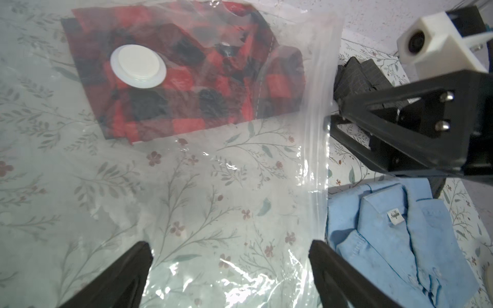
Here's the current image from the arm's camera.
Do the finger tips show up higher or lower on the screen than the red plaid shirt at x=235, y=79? Lower
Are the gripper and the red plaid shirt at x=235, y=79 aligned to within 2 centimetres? No
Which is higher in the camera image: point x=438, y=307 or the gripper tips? The gripper tips
